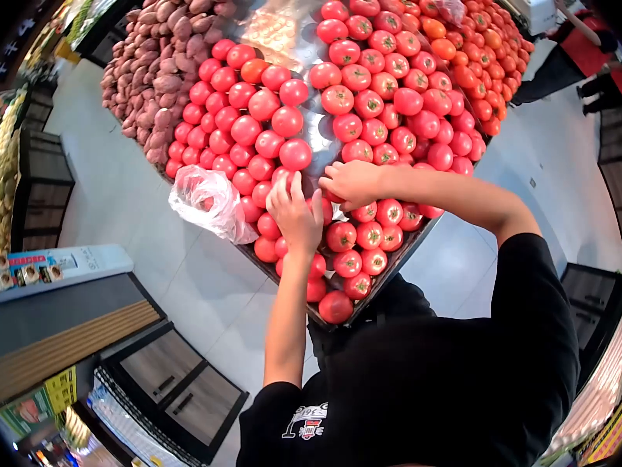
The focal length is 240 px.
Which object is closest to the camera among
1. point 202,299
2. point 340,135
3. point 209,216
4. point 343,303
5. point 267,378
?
point 267,378

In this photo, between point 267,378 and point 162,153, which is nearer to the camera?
point 267,378

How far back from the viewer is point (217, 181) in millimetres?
497

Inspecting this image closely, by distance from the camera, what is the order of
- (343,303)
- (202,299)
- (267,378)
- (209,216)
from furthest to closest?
(202,299)
(343,303)
(209,216)
(267,378)

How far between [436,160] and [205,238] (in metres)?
1.429

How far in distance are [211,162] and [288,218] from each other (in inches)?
11.98

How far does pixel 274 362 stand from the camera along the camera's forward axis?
410 mm

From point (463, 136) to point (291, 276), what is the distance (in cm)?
54.4

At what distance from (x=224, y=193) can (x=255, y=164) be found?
0.101 metres

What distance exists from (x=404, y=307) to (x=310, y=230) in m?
0.385

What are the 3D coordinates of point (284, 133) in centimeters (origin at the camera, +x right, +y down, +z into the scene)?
(-5.5, -21.1, 47.2)

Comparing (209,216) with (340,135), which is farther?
(209,216)

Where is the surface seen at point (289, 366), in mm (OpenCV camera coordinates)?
(-42, 254, 409)

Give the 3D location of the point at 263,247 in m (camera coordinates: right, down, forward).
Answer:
(-0.125, 0.036, 0.625)

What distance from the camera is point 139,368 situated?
105.1cm

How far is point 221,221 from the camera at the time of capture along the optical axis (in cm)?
57.1

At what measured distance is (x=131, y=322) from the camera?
1.259 m

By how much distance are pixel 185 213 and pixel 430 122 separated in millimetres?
634

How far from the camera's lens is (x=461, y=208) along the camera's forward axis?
0.319 meters

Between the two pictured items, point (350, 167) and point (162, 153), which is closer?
point (350, 167)

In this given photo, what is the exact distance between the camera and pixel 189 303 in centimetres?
166.8

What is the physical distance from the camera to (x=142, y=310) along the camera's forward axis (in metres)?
1.408

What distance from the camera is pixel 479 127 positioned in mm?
530
